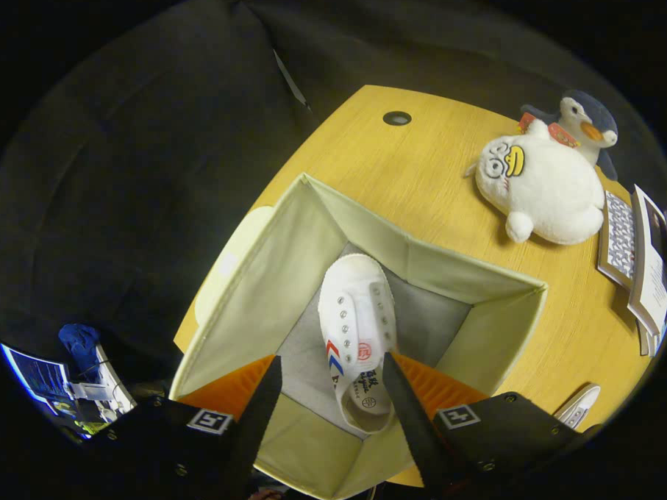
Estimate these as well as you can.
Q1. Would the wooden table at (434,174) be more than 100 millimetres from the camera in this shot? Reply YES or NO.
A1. YES

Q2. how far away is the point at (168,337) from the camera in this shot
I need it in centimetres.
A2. 77.5 centimetres

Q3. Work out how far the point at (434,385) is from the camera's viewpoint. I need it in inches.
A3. 3.7 inches

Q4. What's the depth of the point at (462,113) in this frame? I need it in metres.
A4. 0.386 metres

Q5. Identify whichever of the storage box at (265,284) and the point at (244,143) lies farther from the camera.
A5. the point at (244,143)

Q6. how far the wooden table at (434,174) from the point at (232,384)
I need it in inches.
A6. 15.1 inches

